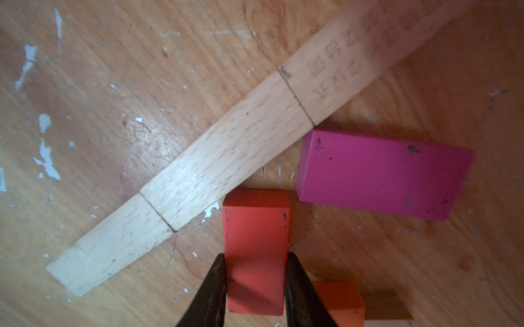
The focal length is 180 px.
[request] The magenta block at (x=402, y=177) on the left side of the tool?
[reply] No
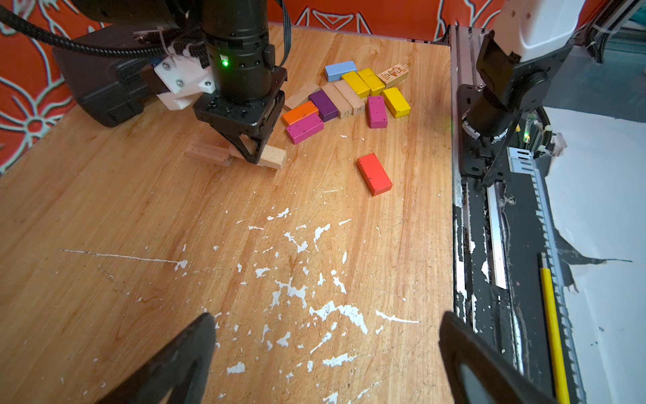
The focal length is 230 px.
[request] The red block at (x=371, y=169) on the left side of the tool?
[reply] No
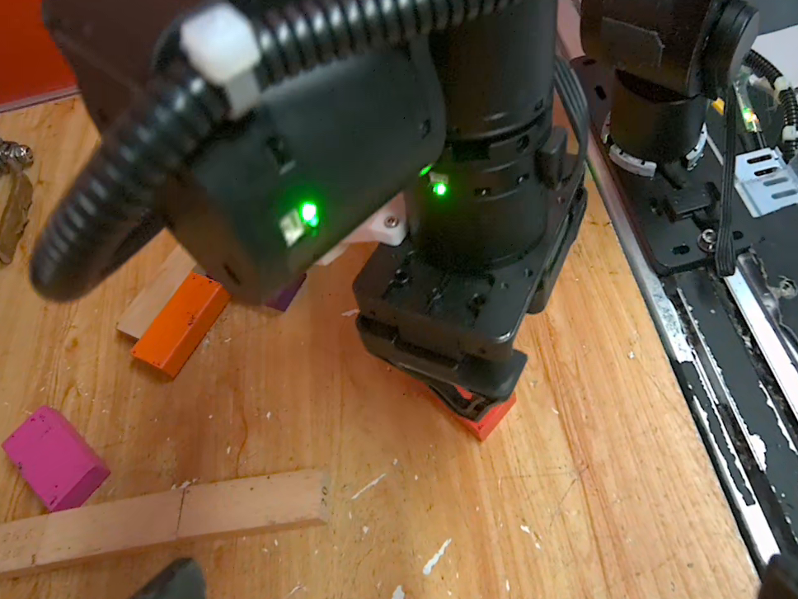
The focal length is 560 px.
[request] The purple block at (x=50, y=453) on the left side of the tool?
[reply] Yes
